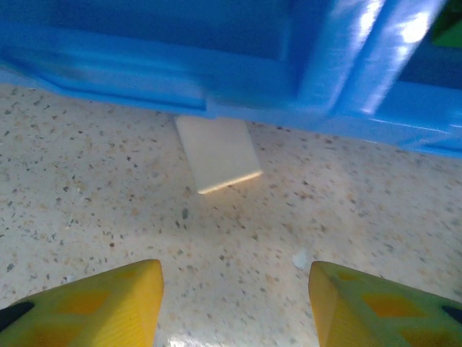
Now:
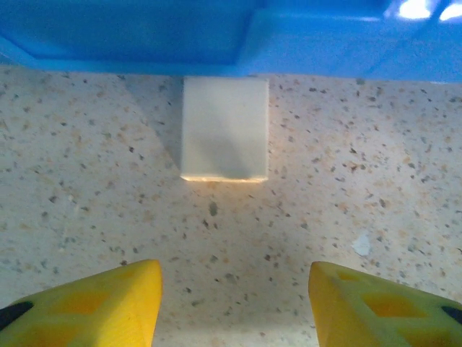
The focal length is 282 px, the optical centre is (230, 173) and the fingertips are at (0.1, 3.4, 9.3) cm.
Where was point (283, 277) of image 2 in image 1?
[231, 275]
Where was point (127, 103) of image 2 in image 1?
[130, 121]
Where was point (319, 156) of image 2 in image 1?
[276, 183]
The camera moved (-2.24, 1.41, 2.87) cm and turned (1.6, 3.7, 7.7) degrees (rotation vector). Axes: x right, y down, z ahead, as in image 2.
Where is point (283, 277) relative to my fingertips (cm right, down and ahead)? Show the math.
Match in image 1: (231, 275)
Lens distortion: small
Without the rotation = (231, 275) rotated by (-1.6, -3.7, -7.7) degrees = (227, 284)
Shift in x = 227 - 283 = -56 px
Pixels from centre = 227 - 230 = -3 px
Depth = (focal length × move right - pixels from centre × move ahead) / shift = (282 × (-2.24) - (-3) × 2.87) / (-56) = (-631.68 - (-8.61)) / (-56) = -623.07 / (-56) = 11.1 cm
Right of the camera = (x - centre x) × depth / focal length = (283 - 230) × 11.1 / 282 = 2.1 cm
Down from the camera = (y - centre y) × depth / focal length = (277 - 173) × 11.1 / 282 = 4.1 cm
Offset = (right, down, depth) - fingertips = (2.1, 4.1, 11.1) - (0.1, 3.4, 9.3) = (2.0, 0.7, 1.8) cm
Between the fingers? maybe
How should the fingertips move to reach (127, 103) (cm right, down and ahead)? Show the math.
Match in image 1: (130, 121)
Lens distortion: small
Without the rotation = (130, 121) rotated by (-1.6, -3.7, -7.7) degrees = (104, 143)
Shift in y = 143 - 103 = 40 px
Pixels from centre = 143 - 173 = -30 px
Depth = (focal length × move down - pixels from centre × move ahead) / shift = (282 × 1.41 - (-30) × 2.87) / 40 = (397.62 - (-86.1)) / 40 = 483.72 / 40 = 12.1 cm
Right of the camera = (x - centre x) × depth / focal length = (127 - 230) × 12.1 / 282 = -4.4 cm
Down from the camera = (y - centre y) × depth / focal length = (103 - 173) × 12.1 / 282 = -3.0 cm
Offset = (right, down, depth) - fingertips = (-4.4, -3.0, 12.1) - (0.1, 3.4, 9.3) = (-4.5, -6.4, 2.8) cm
Between the fingers? no
